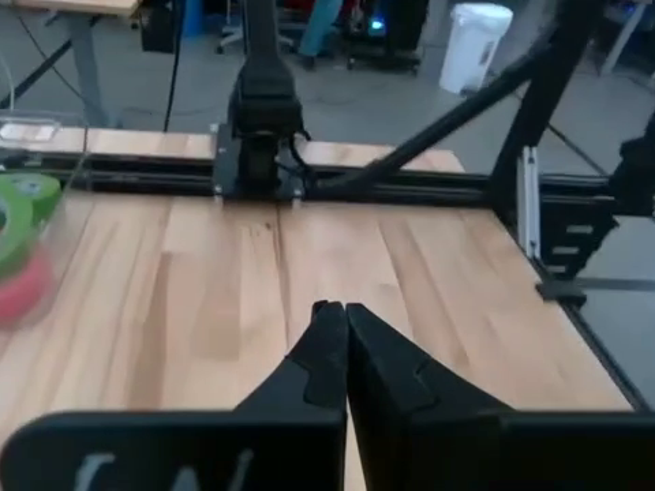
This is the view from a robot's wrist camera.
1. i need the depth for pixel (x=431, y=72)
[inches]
About 157.2 in.
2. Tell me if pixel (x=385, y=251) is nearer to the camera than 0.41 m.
No.
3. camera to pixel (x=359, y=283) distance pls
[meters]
About 0.522 m.
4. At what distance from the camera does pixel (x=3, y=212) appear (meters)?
About 0.438 m.
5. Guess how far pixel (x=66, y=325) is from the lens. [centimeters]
About 41.0 cm.
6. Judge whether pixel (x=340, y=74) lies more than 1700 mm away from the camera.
Yes.
